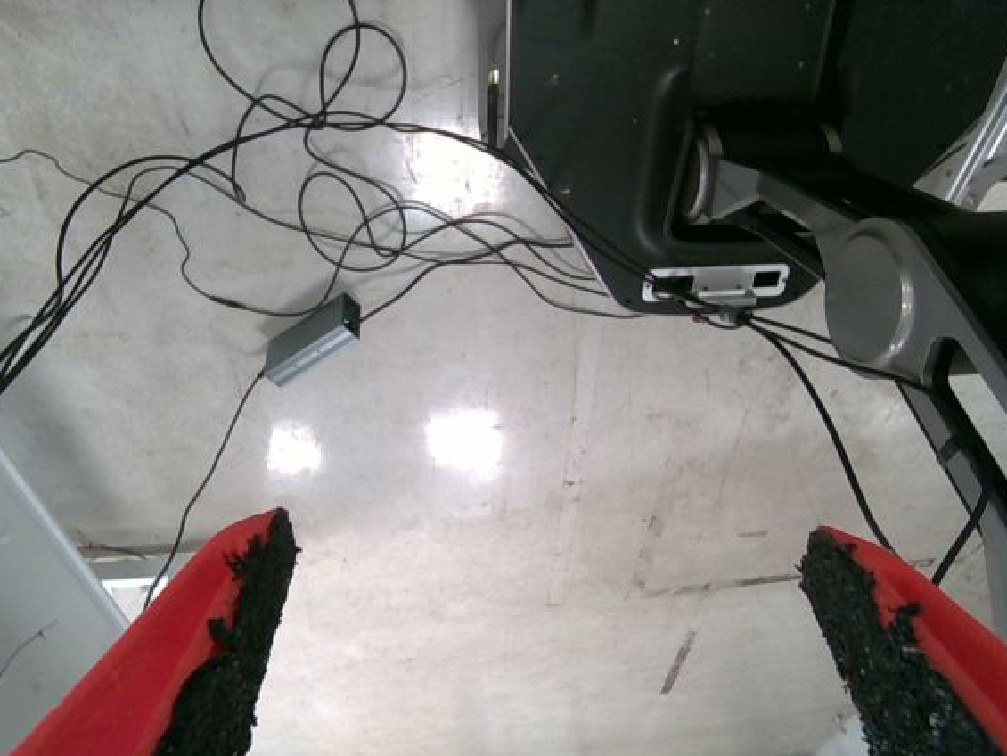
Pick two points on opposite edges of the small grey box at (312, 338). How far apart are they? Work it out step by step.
Physical size: about 22.1 cm
Endpoints: (265, 367), (359, 310)
Size in pixels = sqrt((359 - 265)^2 + (367 - 310)^2) = 110 px
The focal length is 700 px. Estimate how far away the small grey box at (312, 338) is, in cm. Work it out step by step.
Distance = focal length * physical size / size in pixels = 700 * 22.1 / 110 = 140.6 cm
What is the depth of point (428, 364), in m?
1.53
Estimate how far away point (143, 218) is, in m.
1.22
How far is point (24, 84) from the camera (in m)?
1.04
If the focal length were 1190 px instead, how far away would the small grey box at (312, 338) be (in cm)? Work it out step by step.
Distance = focal length * physical size / size in pixels = 1190 * 22.1 / 110 = 239.1 cm
